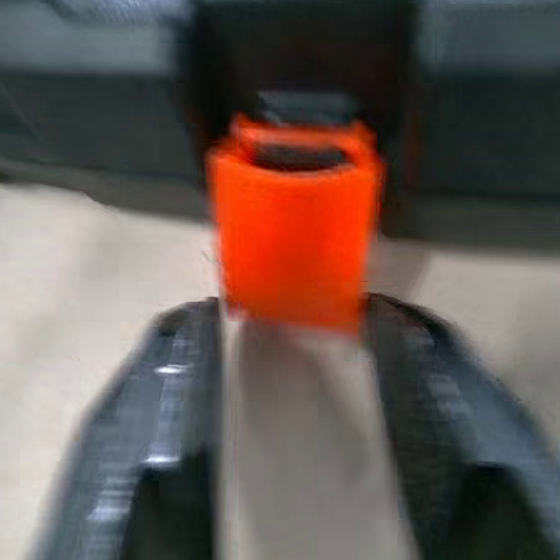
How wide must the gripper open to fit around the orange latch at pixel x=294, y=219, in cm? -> 2.8 centimetres
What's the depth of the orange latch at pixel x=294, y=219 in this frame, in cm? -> 7.9 centimetres
